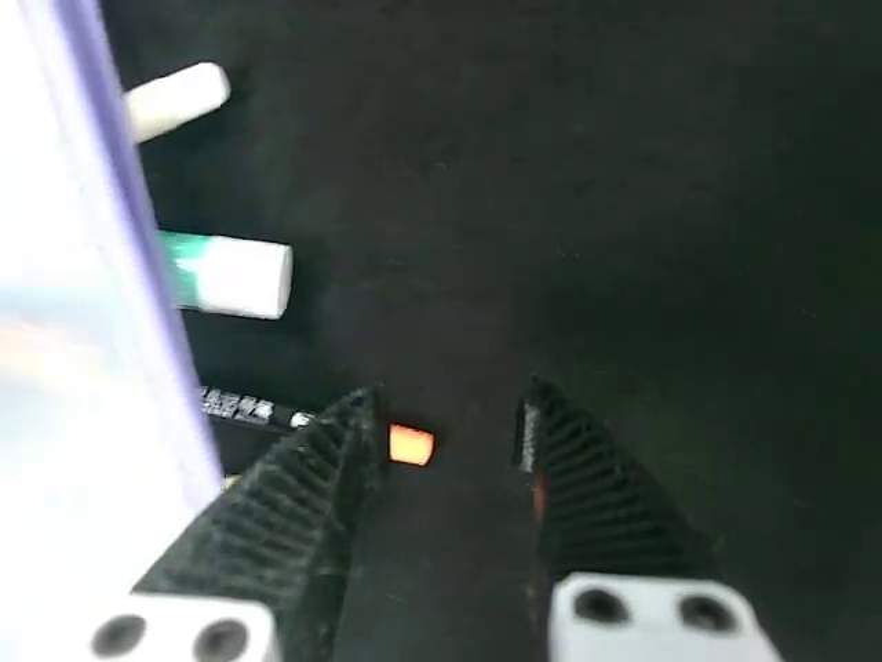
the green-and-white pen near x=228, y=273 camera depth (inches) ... 7
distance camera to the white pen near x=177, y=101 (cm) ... 17
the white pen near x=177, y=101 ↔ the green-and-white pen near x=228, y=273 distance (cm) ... 5
